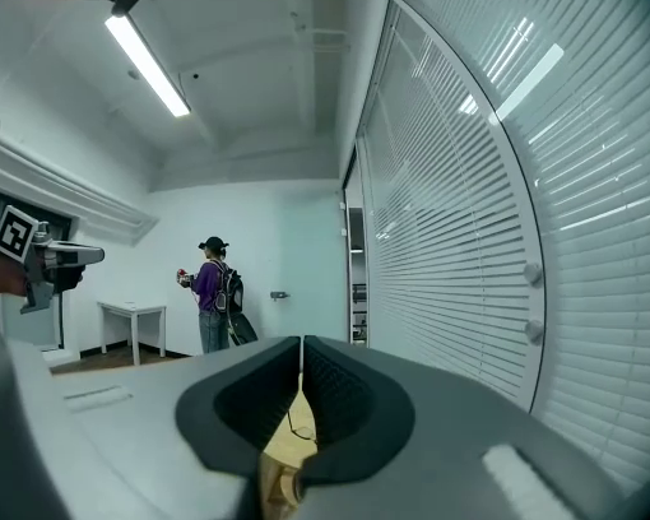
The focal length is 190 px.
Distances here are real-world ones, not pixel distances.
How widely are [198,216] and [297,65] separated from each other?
2.234 meters

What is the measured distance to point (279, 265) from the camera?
222.3cm

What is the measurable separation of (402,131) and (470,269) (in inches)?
26.61

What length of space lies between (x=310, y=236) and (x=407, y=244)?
5.024ft

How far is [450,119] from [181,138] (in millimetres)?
3523

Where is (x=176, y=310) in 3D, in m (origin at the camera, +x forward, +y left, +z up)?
(2.123, 1.958, -0.722)

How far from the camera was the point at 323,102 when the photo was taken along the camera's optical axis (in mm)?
2068

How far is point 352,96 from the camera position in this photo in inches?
51.12

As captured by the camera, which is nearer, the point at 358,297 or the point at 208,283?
the point at 208,283

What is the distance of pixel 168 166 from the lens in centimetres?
237.0

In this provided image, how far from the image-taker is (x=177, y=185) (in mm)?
2320

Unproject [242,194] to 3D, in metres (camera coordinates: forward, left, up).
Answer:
(2.323, 1.087, 0.870)

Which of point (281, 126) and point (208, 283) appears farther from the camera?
point (281, 126)

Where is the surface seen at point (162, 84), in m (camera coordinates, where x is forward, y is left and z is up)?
(0.886, 1.332, 1.464)

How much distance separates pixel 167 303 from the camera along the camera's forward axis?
6.968 feet

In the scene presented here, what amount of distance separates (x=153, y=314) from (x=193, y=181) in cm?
204.6

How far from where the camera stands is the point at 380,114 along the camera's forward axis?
957 mm

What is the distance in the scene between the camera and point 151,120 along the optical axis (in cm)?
167.9

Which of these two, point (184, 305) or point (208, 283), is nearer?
point (208, 283)

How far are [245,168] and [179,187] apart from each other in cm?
111.9

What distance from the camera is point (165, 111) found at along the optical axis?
163.5cm
